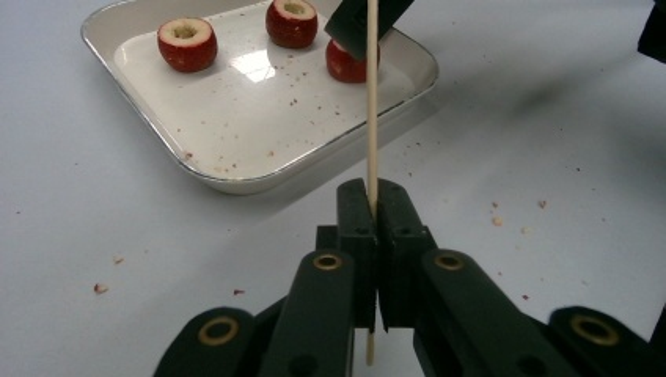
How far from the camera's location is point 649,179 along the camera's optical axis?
183mm

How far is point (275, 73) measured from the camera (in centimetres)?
19.3

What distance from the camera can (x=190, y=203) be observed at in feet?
0.463

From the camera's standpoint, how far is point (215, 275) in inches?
4.91

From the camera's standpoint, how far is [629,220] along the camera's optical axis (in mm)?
164

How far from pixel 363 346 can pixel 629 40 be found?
338 millimetres

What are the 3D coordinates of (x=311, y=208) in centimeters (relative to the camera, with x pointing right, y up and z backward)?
(-0.9, -0.8, -14.7)

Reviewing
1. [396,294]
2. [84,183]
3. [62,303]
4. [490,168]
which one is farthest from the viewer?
[490,168]

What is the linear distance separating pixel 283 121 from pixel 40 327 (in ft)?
0.399

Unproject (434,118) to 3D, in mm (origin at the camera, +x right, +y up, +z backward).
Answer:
(57, 39, -191)

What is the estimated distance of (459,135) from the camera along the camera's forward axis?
0.186 metres

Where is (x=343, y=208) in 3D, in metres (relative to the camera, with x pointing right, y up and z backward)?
(0.003, -0.005, -0.088)

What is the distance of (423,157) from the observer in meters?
0.172

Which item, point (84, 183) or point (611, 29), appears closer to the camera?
point (84, 183)

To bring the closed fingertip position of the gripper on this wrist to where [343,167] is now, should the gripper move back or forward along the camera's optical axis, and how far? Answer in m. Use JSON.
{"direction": "forward", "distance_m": 0.049}

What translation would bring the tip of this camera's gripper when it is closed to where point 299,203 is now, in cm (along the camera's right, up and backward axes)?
(-2.4, 0.1, -3.4)

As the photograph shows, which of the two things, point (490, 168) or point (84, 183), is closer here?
point (84, 183)

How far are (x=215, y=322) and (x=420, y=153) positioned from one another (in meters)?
0.139

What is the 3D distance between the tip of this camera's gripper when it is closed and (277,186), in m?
0.052

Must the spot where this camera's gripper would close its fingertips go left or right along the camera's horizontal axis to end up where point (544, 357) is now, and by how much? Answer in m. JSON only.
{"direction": "right", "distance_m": 0.019}

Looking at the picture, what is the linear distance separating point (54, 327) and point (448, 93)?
0.703 ft

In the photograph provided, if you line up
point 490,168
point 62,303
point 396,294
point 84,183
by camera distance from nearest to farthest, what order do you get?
point 396,294
point 62,303
point 84,183
point 490,168

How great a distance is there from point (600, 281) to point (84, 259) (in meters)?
0.204

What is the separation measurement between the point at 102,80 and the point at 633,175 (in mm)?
289

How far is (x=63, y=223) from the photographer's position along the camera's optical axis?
0.129 metres

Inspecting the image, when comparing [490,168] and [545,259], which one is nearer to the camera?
[545,259]

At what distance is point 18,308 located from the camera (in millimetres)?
111
